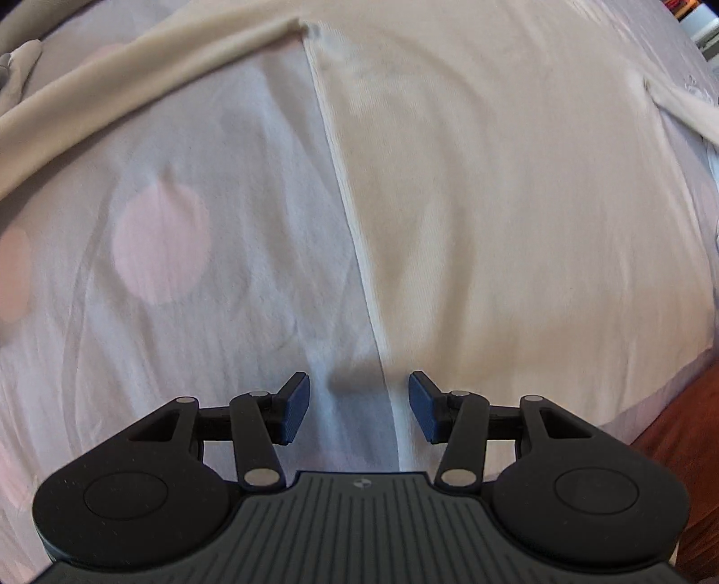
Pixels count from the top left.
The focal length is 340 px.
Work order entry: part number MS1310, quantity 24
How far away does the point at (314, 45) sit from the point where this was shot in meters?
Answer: Approx. 0.185 metres.
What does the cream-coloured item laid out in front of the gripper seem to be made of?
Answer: Soft knitted fabric
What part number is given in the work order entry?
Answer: MS1310
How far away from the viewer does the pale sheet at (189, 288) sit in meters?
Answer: Approx. 0.167 metres.
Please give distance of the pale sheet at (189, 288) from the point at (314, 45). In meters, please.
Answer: Approx. 0.185 metres.
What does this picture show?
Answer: A cream long-sleeved garment lies spread out on a pale grey sheet with pink dots, with a black two-fingered gripper in the foreground.
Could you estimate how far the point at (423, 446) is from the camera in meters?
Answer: Approx. 0.178 metres.
